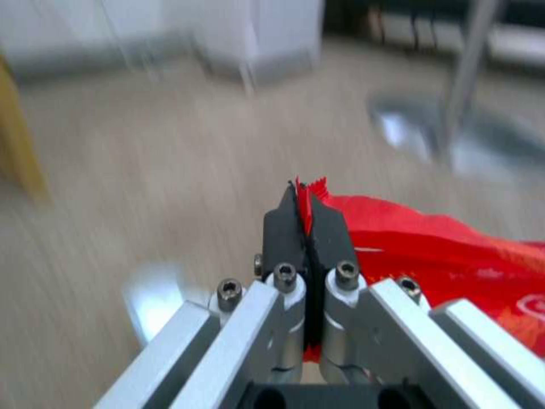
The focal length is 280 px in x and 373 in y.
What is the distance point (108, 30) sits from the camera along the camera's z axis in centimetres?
114.1

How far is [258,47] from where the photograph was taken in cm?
101.1

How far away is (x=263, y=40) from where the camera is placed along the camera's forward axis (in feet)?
3.35

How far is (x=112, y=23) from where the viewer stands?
1.15 meters

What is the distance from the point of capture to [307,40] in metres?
1.23

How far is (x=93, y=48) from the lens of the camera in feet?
3.66

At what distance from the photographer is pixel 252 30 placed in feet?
3.33
